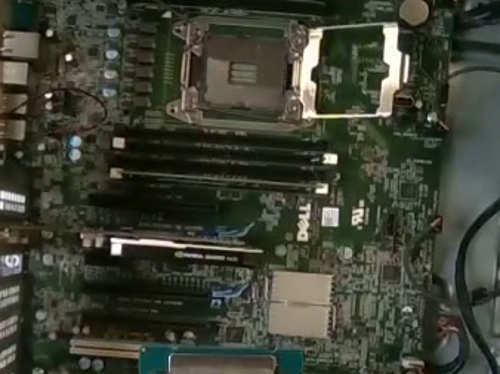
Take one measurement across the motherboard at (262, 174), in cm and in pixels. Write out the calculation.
Real span: about 30.0 cm
Endpoints: (7, 161), (437, 183)
Span in pixels = sqrt((437 - 7)^2 + (183 - 161)^2) = 431 px
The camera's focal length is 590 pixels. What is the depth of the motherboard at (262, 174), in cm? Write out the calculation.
Depth = focal length * real span / span in pixels = 590 * 30.0 / 431 = 41.1 cm
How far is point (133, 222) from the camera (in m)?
0.410
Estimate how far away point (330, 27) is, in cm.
40.4
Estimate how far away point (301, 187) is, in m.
0.406
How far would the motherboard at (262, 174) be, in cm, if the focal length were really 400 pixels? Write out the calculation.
Depth = focal length * real span / span in pixels = 400 * 30.0 / 431 = 27.8 cm
